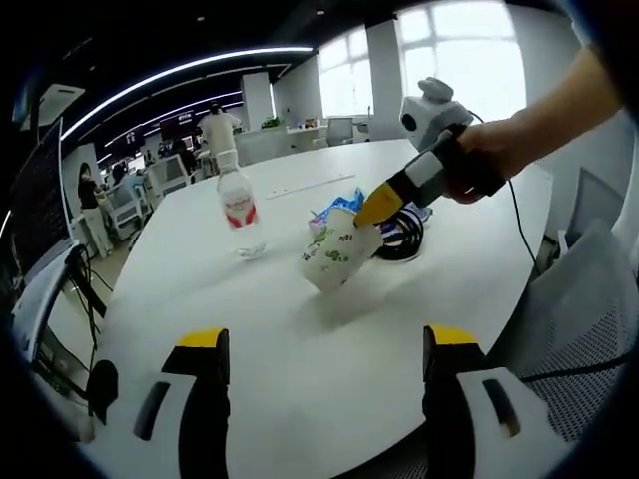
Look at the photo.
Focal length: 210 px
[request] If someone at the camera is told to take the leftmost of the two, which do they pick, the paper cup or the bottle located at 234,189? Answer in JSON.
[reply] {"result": "the bottle"}
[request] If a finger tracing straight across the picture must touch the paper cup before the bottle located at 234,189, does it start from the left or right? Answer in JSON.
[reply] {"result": "right"}
